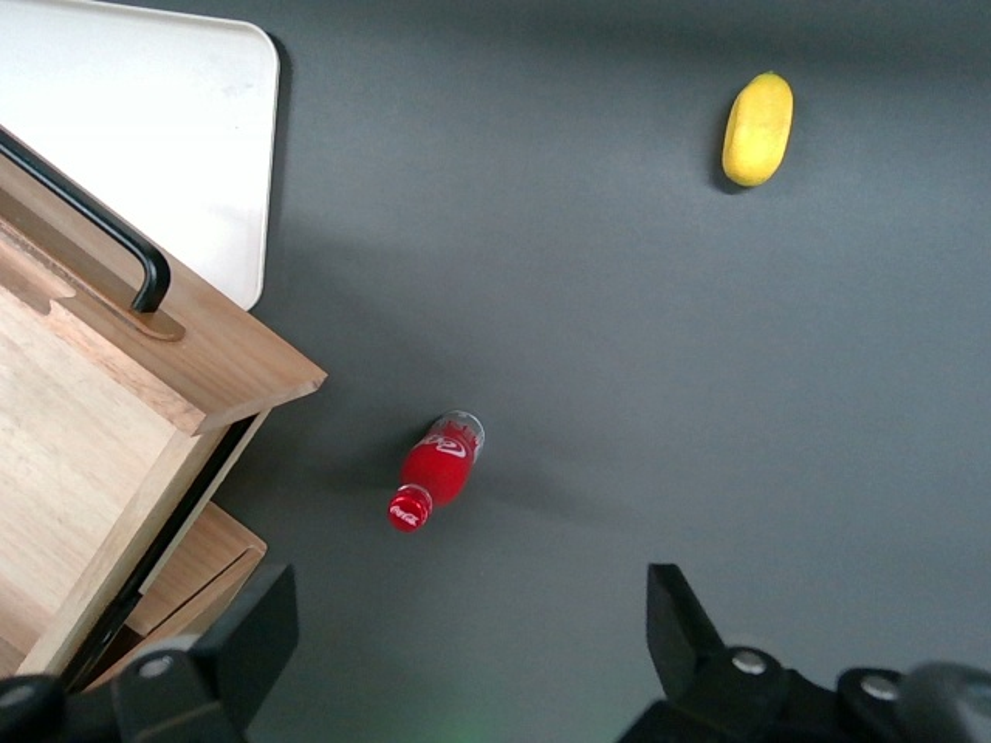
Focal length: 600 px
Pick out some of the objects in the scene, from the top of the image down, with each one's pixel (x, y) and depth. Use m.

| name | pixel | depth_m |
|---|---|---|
| white tray | [166, 118] | 0.566 |
| yellow mango | [759, 121] | 0.479 |
| wooden drawer cabinet | [110, 412] | 0.401 |
| red soda bottle | [437, 469] | 0.468 |

